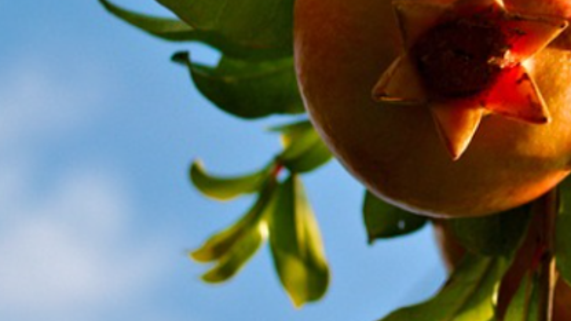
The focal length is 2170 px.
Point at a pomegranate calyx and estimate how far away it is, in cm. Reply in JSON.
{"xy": [468, 62], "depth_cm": 46.2}
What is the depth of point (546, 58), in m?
0.48
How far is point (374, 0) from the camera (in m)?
0.47
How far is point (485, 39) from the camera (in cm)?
46.3
